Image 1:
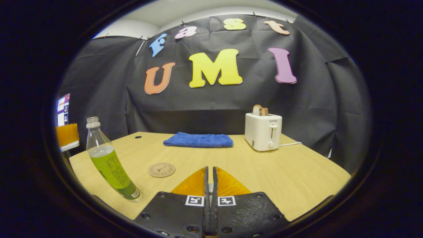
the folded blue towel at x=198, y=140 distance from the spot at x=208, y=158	6.6 inches.
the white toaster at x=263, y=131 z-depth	15.0 inches.
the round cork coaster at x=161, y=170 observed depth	10.5 inches.
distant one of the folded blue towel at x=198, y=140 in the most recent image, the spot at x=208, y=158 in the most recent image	The folded blue towel at x=198, y=140 in the most recent image.
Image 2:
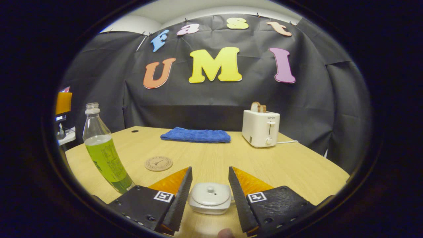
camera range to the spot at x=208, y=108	25.4 inches.
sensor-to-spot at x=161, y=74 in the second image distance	27.3 inches.
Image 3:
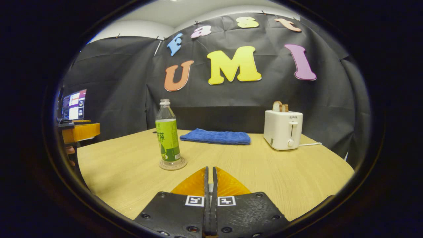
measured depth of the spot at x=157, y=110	35.1 inches.
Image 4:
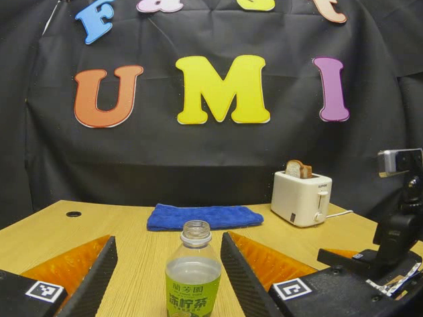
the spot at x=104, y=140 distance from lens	28.4 inches.
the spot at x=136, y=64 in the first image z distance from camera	29.8 inches.
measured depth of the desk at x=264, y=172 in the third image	8.8 inches.
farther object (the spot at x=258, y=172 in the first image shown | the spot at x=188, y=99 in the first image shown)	The spot at x=188, y=99 in the first image shown.
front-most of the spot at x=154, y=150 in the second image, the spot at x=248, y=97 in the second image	The spot at x=154, y=150 in the second image.
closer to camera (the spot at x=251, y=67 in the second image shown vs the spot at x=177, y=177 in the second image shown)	The spot at x=177, y=177 in the second image shown.
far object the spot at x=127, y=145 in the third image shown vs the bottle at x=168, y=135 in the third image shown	The spot at x=127, y=145 in the third image shown.
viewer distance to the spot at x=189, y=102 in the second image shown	26.2 inches.
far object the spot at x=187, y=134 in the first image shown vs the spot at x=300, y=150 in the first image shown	The spot at x=187, y=134 in the first image shown.
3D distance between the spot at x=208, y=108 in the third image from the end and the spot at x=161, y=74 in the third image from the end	20.3 inches.
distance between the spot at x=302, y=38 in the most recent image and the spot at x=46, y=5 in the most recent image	54.1 inches.
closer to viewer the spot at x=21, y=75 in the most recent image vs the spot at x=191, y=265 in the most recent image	The spot at x=191, y=265 in the most recent image.
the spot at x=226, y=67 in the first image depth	23.4 inches.
